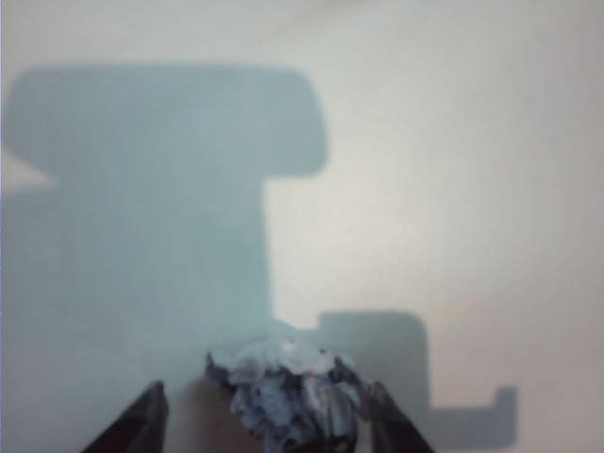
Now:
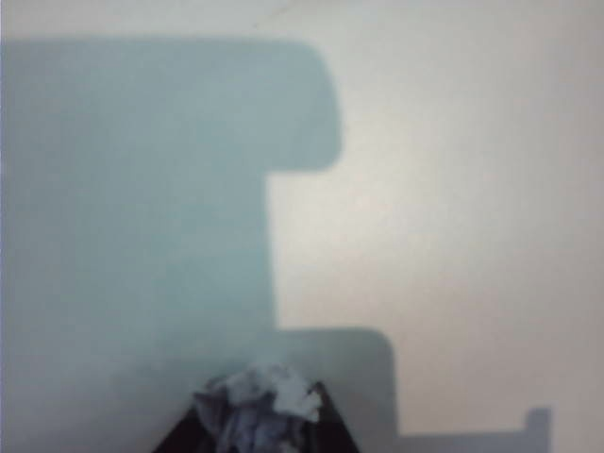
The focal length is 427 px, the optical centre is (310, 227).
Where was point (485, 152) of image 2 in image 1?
[454, 158]
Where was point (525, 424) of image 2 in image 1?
[495, 400]
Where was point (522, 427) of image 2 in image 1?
[492, 402]
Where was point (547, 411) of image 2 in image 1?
[517, 390]
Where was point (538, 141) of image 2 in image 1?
[500, 147]
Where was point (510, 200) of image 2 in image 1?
[477, 200]
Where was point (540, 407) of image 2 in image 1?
[510, 386]
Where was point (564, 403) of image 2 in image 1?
[533, 383]
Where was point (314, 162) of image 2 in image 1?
[304, 168]
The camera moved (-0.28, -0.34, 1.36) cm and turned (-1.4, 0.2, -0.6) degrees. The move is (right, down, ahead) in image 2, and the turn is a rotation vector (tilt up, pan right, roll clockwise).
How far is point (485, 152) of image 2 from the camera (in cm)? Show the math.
In image 1: (454, 158)
Lens distortion: small
Corrected for the turn = (454, 158) rotated by (1.4, -0.2, 0.6) degrees = (454, 149)
Parallax in x = 454 - 485 = -31 px
Pixels from centre = 454 - 310 = 144 px
Depth = (focal length * move right - pixels from centre * move ahead) / parallax = (427 * (-0.28) - 144 * 1.36) / (-31) = (-119.56 - 195.84) / (-31) = -315.4 / (-31) = 10.2 cm
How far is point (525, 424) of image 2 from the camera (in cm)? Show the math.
In image 1: (495, 400)
Lens distortion: small
Corrected for the turn = (495, 400) rotated by (1.4, -0.2, 0.6) degrees = (490, 390)
Parallax in x = 490 - 525 = -35 px
Pixels from centre = 490 - 310 = 180 px
Depth = (focal length * move right - pixels from centre * move ahead) / parallax = (427 * (-0.28) - 180 * 1.36) / (-35) = (-119.56 - 244.8) / (-35) = -364.36 / (-35) = 10.4 cm
